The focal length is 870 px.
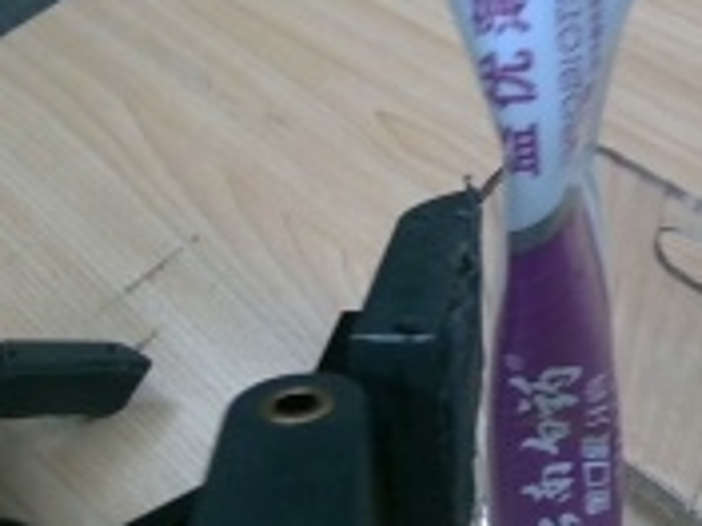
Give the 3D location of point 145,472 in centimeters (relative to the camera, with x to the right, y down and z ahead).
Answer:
(-5.7, 6.0, 27.2)

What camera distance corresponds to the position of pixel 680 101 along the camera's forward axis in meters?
0.310

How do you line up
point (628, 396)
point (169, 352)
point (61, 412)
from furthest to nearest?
point (169, 352)
point (61, 412)
point (628, 396)

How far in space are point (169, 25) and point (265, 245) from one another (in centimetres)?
13.1

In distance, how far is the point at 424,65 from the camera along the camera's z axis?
0.343 metres

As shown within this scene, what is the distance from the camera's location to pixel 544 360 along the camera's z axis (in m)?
0.137

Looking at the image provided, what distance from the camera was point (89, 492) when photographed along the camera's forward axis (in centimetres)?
27.3

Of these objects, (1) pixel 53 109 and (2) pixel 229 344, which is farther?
(1) pixel 53 109

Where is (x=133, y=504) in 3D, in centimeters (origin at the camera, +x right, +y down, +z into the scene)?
(-5.9, 6.8, 26.8)

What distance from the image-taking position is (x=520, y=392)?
147 millimetres

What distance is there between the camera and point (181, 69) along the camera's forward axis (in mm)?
367

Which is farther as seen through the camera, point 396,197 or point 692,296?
point 396,197

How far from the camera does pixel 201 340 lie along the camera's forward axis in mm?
292

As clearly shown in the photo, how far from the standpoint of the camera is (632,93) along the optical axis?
1.041ft

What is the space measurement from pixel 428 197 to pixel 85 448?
13.1 cm

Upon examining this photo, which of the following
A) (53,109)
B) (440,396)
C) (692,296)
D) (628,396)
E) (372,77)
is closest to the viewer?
(440,396)

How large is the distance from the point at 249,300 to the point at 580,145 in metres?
0.199

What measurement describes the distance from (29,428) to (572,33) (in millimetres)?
227

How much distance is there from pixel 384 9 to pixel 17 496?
22.2cm

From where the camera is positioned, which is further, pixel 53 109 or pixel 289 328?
pixel 53 109

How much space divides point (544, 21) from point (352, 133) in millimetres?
218

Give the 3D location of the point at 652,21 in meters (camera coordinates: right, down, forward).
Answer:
(0.123, -0.100, 0.336)

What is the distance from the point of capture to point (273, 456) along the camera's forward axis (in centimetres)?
6.5
